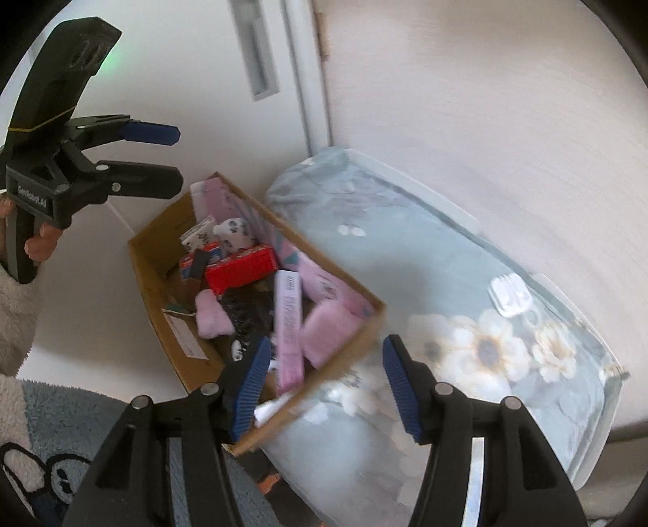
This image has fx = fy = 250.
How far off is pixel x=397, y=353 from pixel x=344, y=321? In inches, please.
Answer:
5.3in.
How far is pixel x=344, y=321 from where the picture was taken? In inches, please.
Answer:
9.1in.
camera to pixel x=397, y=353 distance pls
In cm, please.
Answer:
9.6cm.
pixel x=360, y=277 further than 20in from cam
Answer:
No.
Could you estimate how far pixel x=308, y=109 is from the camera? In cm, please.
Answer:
37.8cm.
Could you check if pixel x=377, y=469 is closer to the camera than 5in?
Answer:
No.
